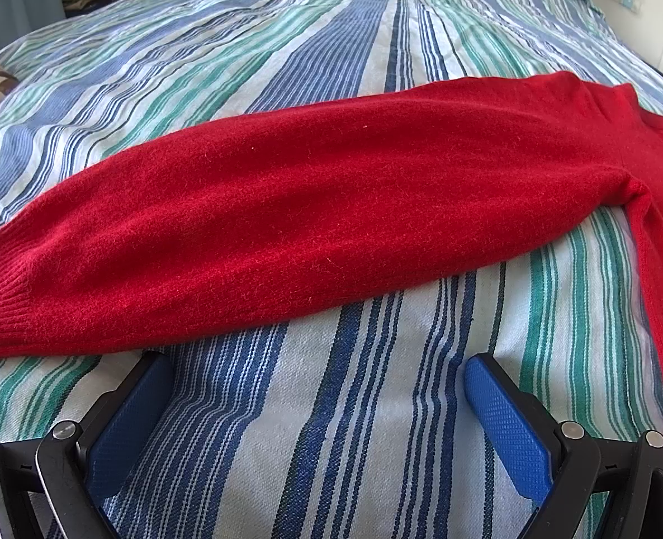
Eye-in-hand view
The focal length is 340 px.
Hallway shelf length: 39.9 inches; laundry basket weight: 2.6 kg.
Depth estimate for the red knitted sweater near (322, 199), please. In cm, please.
11.8 centimetres
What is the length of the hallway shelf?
39.9 inches
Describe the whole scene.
A knitted red garment with a long sleeve is spread across a bed-like surface covered in white fabric with blue and green stripes. Two black gripper fingers with blue pads reach in from the bottom of the view.
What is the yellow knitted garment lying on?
It's red, and it's on a striped cloth.
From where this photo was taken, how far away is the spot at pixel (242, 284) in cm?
9.8 centimetres
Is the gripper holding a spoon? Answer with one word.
No
